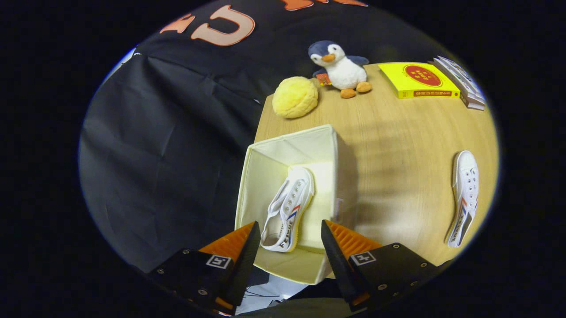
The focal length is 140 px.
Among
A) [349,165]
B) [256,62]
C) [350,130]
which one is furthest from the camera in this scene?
[256,62]

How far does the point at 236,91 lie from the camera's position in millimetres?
773

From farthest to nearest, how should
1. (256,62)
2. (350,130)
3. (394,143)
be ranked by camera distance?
1. (256,62)
2. (350,130)
3. (394,143)

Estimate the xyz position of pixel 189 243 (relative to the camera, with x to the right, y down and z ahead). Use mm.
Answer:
(-575, 527, 578)

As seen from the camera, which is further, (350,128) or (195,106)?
(195,106)

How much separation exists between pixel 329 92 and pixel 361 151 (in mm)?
279

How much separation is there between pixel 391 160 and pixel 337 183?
0.206 m

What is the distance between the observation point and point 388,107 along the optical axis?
0.962 feet

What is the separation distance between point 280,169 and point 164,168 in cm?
63.9

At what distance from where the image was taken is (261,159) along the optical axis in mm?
327

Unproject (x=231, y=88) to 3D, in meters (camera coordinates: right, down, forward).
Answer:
(-0.352, -0.550, 0.741)

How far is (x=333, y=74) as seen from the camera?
12.84 inches

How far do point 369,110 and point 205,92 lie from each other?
0.871 m

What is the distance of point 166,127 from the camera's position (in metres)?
0.549

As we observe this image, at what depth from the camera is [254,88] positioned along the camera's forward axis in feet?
2.609

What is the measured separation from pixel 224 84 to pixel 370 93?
2.652 ft

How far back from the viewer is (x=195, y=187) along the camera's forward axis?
0.689 m

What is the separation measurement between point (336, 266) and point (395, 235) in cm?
25.3

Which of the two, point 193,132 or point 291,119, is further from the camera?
point 193,132

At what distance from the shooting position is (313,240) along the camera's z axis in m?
0.306

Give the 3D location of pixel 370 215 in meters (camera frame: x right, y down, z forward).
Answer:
(0.180, 0.126, 0.261)

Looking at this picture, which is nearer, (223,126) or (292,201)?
(292,201)

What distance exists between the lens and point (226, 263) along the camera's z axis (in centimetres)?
6.2
